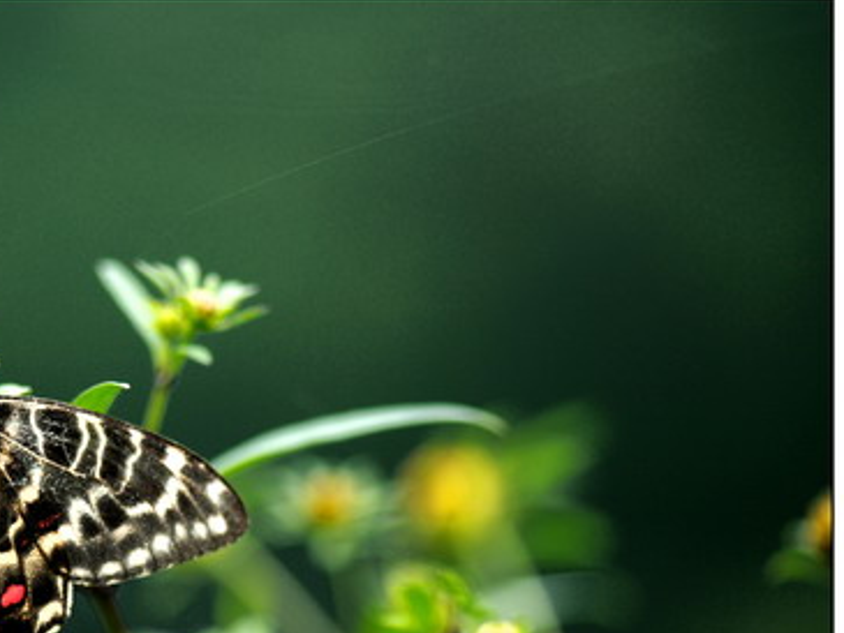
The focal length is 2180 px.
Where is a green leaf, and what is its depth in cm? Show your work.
Position in the image: (350, 430)
Edges: (213, 458), (500, 419)
Apparent size = sqrt((500 - 213)^2 + (458 - 419)^2) = 290 px
Physical size: about 3.1 cm
Distance = focal length * physical size / apparent size = 2180 * 3.1 / 290 = 23.3 cm
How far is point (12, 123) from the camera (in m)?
0.322
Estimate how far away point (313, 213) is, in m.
0.311
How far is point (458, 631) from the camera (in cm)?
23.0
